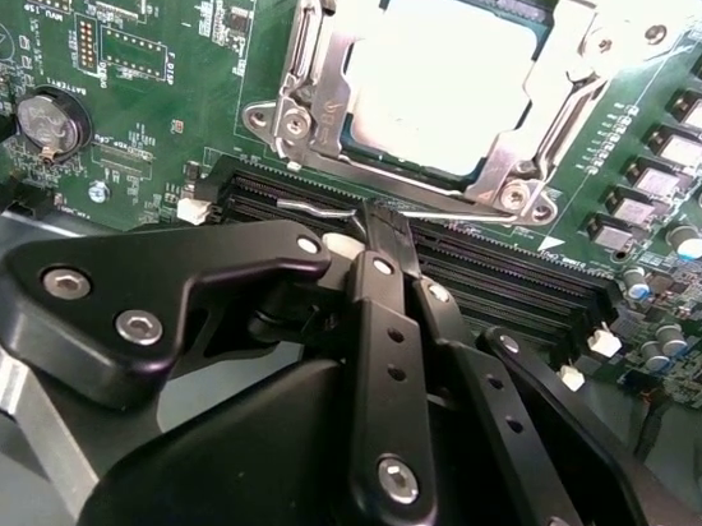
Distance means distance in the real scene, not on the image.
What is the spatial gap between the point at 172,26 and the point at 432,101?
3.04 inches

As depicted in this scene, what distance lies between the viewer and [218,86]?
15.2 centimetres

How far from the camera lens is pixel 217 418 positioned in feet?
0.229

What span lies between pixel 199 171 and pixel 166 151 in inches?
0.50

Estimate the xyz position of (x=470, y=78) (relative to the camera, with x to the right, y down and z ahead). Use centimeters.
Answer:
(3.1, -4.9, 13.4)

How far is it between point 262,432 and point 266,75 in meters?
0.111

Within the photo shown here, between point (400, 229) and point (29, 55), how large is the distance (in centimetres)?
12.7

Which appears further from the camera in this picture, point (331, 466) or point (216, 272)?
point (216, 272)

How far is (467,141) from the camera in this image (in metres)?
0.144

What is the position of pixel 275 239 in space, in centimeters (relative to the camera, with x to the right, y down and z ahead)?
(-1.6, -0.5, 10.9)

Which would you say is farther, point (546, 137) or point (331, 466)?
point (546, 137)

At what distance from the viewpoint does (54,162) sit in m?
0.169

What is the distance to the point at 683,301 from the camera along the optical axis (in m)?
0.178

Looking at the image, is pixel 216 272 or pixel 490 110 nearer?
pixel 216 272

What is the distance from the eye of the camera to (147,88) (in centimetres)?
15.6

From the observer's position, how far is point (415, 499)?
6.4 centimetres

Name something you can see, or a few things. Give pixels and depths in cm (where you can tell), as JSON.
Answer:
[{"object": "thin silvery wire locking lever", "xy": [295, 203]}, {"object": "thin silvery frame-shaped cpu cover", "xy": [332, 96], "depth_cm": 14.2}, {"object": "green motherboard", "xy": [185, 40], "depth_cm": 14.5}, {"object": "small pale silvery square cpu", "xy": [439, 70], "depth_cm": 13.3}]

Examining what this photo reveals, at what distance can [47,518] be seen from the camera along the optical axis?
11.8 centimetres
